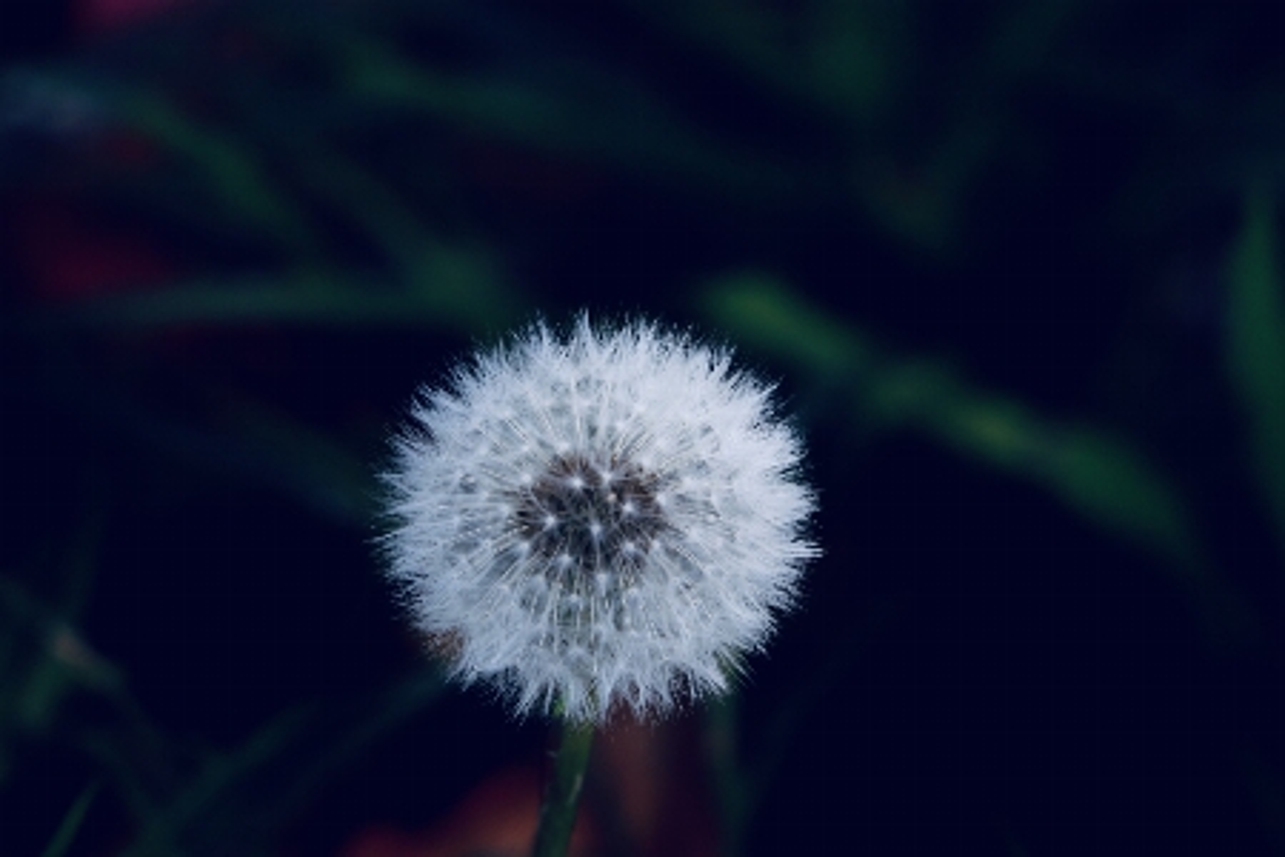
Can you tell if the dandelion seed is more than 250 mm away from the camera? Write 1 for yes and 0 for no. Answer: 0
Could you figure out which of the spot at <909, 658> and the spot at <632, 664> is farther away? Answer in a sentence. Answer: Measured from the camera, the farther of the spot at <909, 658> and the spot at <632, 664> is the spot at <909, 658>.
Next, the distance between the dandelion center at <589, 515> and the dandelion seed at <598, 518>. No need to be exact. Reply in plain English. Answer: Straight-line distance, the dandelion center at <589, 515> to the dandelion seed at <598, 518>: 1 mm.
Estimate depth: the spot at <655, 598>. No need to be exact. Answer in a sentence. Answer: The depth at the spot at <655, 598> is 186 mm.
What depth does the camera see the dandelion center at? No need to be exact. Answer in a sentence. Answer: The photo places the dandelion center at a depth of 188 mm.
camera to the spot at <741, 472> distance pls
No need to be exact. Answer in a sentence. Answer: The distance between the lens and the spot at <741, 472> is 190 mm.
